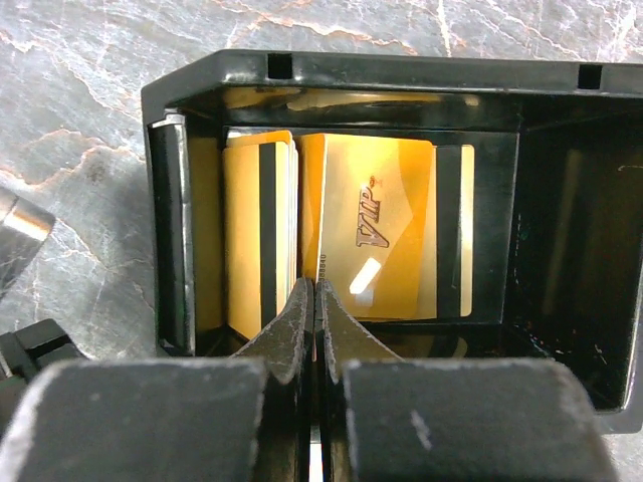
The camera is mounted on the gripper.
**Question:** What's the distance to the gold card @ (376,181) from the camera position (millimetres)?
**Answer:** approximately 165 mm

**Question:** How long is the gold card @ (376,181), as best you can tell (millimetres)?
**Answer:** approximately 78 mm

